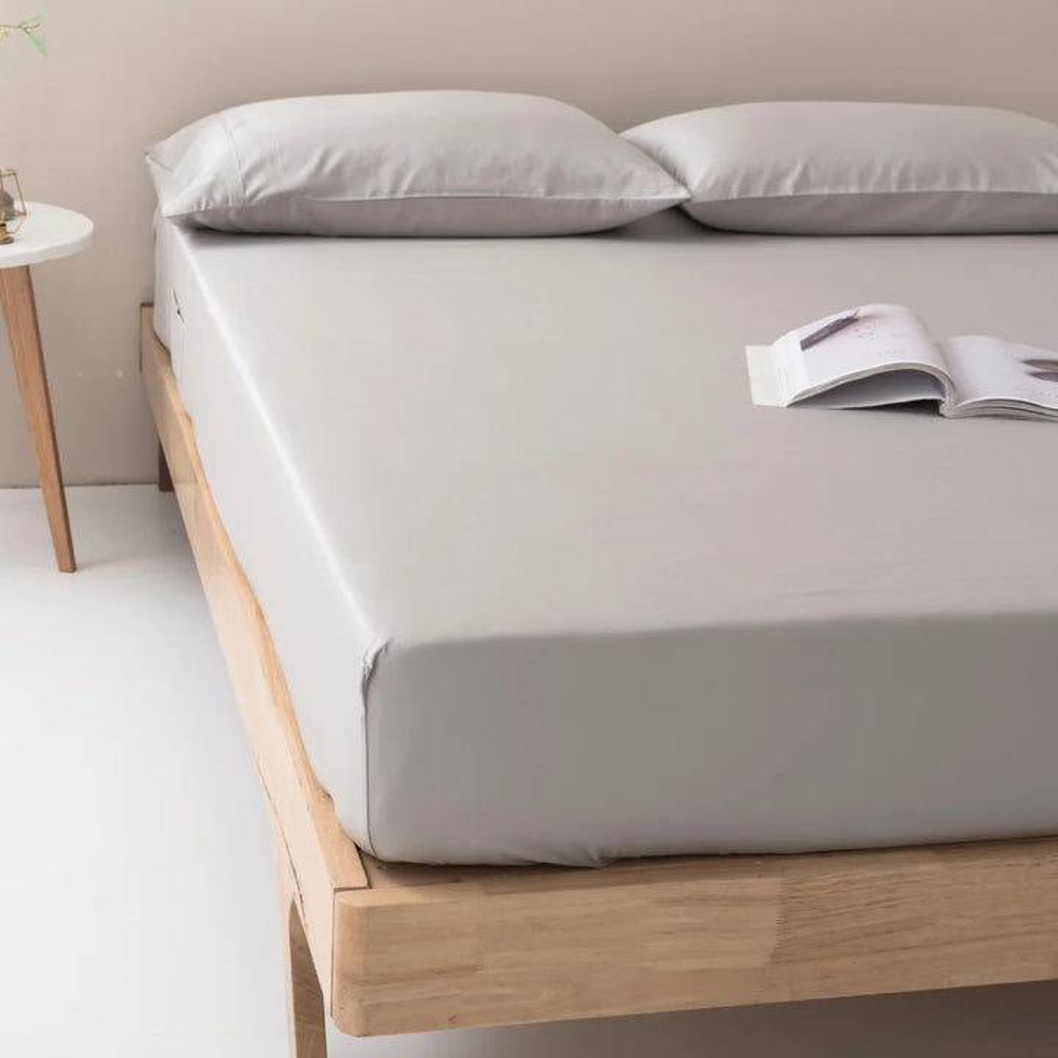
1. Along its longest axis, how long is the pillow with crease @ [407, 166] in m?
The actual length of the pillow with crease @ [407, 166] is close to 0.69 metres.
2. Which is nearer in depth, the magazine page @ [861, 359] or the pillow with crease @ [407, 166]?
Comparing the magazine page @ [861, 359] and the pillow with crease @ [407, 166], the smaller distance from the camera belongs to the magazine page.
